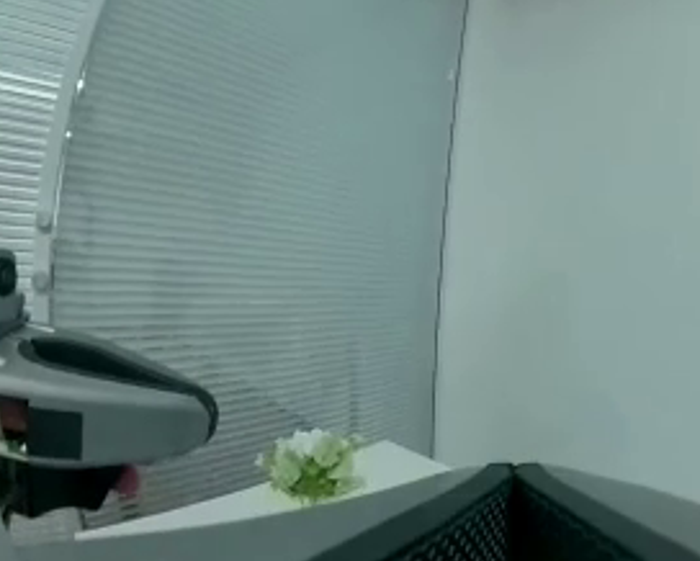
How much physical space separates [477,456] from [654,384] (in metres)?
0.692

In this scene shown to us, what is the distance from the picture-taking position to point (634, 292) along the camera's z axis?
3.086 feet

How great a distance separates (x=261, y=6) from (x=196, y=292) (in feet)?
2.191

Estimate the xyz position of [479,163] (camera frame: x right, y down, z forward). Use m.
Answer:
(0.446, -0.433, 1.335)

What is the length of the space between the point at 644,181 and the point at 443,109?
0.711m

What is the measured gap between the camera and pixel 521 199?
1.290 meters

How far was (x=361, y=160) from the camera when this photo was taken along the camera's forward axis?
1093mm

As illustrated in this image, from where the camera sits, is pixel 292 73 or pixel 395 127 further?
pixel 395 127

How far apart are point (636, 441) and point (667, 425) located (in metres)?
0.117

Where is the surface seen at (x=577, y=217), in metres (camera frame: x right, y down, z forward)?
(0.720, -0.215, 1.104)

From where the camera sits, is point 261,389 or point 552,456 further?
point 552,456

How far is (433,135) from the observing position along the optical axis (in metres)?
1.228

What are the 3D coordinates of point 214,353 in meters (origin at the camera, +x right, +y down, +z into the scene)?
(-0.298, 0.155, 0.905)

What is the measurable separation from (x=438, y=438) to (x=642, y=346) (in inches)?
29.44

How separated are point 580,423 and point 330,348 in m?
0.835

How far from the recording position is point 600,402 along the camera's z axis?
3.352 feet

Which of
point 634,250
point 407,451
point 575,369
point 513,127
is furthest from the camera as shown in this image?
point 513,127

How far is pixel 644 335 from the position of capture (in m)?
0.910

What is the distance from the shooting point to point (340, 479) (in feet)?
2.038

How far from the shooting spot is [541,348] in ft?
3.974

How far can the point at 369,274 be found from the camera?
1.137 meters

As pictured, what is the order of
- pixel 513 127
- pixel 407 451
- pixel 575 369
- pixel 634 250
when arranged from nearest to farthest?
pixel 407 451 → pixel 634 250 → pixel 575 369 → pixel 513 127

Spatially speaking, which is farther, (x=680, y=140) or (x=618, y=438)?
(x=618, y=438)
